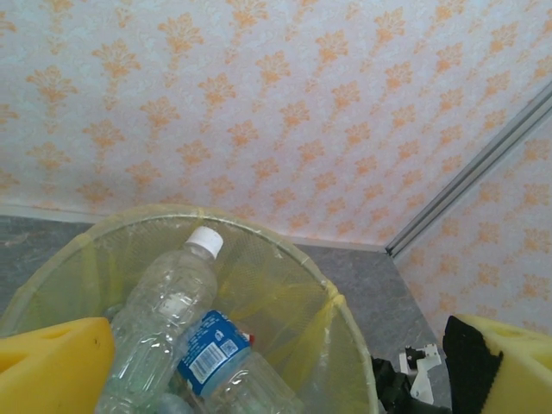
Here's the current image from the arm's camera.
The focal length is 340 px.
### Report x, y, z in cm for the blue label, relative to the camera, with axes x right, y down, z forward.
(-4.8, 11.6, 29.3)

### Quick one: the white-capped bottle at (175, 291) relative to the gripper fingertips, in cm, axes x right, y down, z forward?
(-7.7, 3.1, 17.4)

